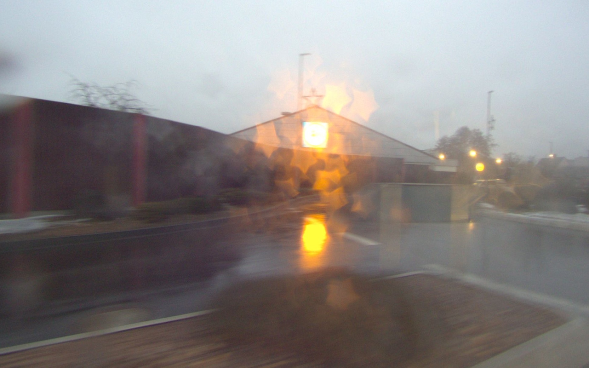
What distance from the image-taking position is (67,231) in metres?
6.97

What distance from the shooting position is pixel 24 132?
335 inches

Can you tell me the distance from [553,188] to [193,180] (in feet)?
50.6

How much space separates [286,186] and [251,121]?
16.3m

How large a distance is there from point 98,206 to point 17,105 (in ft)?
10.5

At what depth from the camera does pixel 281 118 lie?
3453 centimetres

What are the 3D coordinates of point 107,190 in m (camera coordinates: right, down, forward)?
(-5.21, 0.17, 9.46)

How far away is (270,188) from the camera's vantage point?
17.8m

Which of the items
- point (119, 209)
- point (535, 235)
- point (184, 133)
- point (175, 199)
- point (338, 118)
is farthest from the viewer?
point (338, 118)

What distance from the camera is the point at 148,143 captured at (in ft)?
36.2

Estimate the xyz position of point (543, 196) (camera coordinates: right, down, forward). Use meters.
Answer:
(9.49, 0.44, 13.79)

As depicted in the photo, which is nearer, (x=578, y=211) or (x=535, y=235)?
(x=578, y=211)

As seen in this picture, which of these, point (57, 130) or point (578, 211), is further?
point (578, 211)

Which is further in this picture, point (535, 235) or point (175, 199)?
point (535, 235)

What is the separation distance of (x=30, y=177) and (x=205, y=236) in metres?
5.11

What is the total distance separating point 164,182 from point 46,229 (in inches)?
194

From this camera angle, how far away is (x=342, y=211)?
2611 centimetres

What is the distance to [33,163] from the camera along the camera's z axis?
8622 millimetres

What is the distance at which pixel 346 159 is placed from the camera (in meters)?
29.1

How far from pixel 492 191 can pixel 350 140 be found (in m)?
19.7

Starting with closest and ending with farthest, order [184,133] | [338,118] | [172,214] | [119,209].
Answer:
[119,209], [172,214], [184,133], [338,118]

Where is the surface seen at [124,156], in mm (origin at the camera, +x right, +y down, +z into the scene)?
(-5172, -791, 10354)

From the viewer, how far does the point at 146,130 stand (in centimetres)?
1090
